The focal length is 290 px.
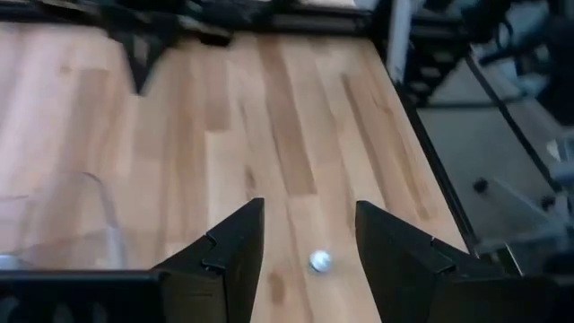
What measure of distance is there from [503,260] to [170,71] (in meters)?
0.491

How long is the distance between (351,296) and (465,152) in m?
1.636

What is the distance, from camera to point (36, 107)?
353 mm

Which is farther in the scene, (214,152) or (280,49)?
(280,49)

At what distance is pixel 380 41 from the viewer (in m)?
0.549

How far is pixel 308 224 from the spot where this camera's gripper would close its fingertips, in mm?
242

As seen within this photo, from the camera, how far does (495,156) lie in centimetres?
167.3

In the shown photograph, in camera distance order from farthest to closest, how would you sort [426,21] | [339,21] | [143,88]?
[426,21]
[339,21]
[143,88]

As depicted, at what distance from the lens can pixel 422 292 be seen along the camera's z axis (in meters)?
0.065

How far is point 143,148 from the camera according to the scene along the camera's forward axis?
13.91 inches

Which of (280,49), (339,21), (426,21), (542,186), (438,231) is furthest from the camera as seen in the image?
(542,186)

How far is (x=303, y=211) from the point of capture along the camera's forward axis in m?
0.352

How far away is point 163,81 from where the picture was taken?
1.348 ft

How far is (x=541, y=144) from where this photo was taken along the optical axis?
1.826m

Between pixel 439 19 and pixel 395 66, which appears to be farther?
pixel 439 19

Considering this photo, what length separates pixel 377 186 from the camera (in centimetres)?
39.1

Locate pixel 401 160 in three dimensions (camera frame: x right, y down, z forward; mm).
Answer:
(163, -6, 421)

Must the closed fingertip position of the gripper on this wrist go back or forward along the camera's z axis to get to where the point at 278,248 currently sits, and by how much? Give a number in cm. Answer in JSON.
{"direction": "forward", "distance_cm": 21.4}

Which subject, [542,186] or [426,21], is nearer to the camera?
[426,21]

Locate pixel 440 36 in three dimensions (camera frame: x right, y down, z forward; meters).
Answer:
(0.305, -0.258, 0.580)

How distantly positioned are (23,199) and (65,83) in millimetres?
163

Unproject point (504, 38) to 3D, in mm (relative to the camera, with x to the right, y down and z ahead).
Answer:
(447, -262, 596)

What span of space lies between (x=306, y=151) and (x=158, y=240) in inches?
8.30

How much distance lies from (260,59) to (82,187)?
30.8cm

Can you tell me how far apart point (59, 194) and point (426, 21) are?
0.684m

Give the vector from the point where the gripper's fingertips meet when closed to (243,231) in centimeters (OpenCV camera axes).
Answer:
(-2.2, -0.1, -3.3)

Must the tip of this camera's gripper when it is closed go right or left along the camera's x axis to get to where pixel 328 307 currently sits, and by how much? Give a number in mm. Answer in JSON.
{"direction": "right", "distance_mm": 31}
